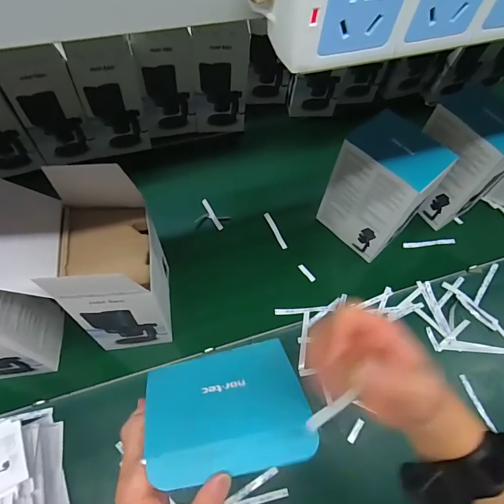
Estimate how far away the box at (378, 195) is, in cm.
68.5
